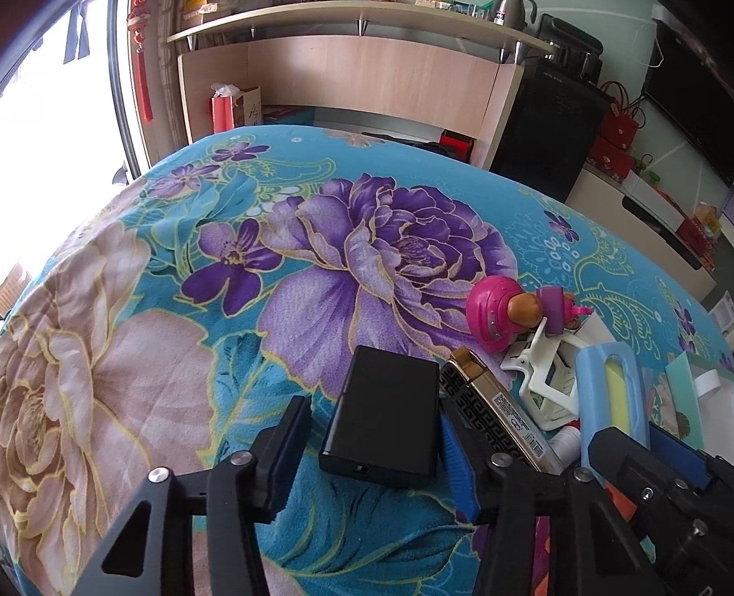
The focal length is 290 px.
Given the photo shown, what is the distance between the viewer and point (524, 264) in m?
0.211

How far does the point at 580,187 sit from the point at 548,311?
49.53 inches

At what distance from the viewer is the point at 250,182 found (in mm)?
239

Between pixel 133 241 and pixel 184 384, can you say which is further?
pixel 133 241

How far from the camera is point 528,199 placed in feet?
0.919

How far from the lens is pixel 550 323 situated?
0.140 metres

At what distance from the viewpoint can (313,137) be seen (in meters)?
0.320

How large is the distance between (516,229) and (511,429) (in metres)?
0.195

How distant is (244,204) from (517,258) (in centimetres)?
22.6

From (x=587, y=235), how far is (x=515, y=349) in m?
0.227

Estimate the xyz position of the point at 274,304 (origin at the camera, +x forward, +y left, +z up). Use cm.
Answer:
(15.8, 5.2, -0.3)

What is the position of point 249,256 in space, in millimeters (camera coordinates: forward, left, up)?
(176, 76, 28)

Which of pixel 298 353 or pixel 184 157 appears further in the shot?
pixel 184 157

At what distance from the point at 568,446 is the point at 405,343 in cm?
10.5

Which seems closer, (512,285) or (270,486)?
(270,486)

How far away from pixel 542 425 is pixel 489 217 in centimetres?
18.5

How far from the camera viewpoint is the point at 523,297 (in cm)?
13.5

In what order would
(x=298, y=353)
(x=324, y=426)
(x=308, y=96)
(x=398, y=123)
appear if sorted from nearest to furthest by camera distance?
1. (x=324, y=426)
2. (x=298, y=353)
3. (x=308, y=96)
4. (x=398, y=123)

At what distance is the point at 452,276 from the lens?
0.629 ft

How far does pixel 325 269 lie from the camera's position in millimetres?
178

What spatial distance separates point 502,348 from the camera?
145mm

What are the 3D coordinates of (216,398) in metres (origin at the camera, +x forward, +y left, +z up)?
(0.118, 0.071, -0.046)

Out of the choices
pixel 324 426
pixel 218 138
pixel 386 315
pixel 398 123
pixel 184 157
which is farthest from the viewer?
pixel 398 123
